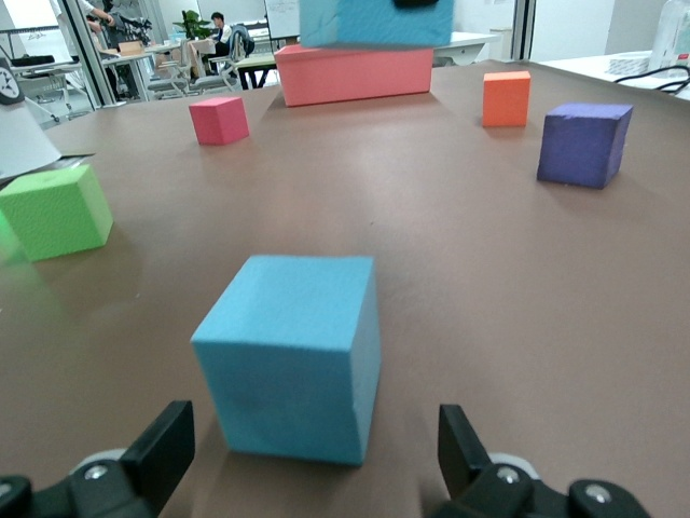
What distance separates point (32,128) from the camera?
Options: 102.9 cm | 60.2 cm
60.2 cm
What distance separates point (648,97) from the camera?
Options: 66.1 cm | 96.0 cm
66.1 cm
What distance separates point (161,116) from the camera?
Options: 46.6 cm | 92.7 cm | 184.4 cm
92.7 cm
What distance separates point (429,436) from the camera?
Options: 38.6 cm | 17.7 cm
17.7 cm
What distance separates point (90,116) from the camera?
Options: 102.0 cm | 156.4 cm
102.0 cm
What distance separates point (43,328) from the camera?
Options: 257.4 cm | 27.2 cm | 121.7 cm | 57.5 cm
27.2 cm
